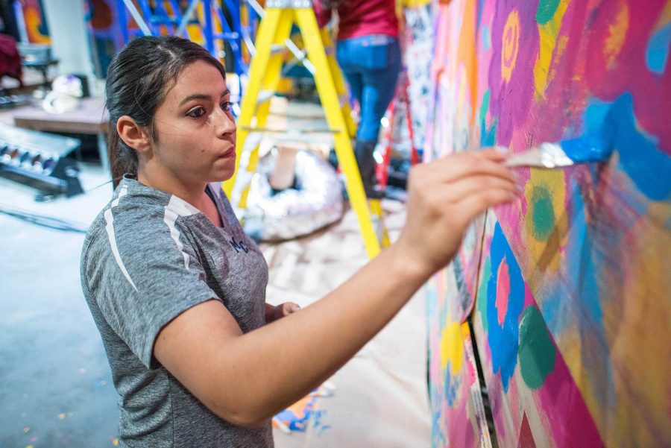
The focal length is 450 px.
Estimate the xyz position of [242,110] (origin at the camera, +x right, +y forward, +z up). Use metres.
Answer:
(-0.42, 2.03, 0.51)

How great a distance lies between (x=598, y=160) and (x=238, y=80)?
14.0ft

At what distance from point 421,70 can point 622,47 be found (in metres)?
3.44

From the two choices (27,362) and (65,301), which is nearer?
(27,362)

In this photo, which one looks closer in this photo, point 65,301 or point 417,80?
point 65,301

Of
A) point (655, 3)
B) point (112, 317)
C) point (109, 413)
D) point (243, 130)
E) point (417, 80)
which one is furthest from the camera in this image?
point (417, 80)

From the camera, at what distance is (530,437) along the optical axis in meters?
0.59

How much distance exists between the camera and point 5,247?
8.41ft

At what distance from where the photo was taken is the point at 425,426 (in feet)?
4.96

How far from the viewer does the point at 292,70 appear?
15.6 feet

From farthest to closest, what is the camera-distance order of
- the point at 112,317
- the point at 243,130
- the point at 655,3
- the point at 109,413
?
the point at 243,130
the point at 109,413
the point at 112,317
the point at 655,3

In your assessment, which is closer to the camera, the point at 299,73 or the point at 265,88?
the point at 265,88

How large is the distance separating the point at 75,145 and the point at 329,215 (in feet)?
7.02

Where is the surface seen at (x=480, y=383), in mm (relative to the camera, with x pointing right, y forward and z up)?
(275, 854, -303)

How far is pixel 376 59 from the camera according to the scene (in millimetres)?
2199

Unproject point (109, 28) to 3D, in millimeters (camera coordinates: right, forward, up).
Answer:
(-3328, 6645, 2883)

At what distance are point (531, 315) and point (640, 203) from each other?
291 mm

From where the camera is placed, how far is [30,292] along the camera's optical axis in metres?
2.18

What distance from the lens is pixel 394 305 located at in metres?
0.44

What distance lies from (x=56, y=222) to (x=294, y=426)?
7.36ft

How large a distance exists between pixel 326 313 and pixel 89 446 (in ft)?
4.53

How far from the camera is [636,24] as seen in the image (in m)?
0.38

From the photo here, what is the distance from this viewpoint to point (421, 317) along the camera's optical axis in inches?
81.8
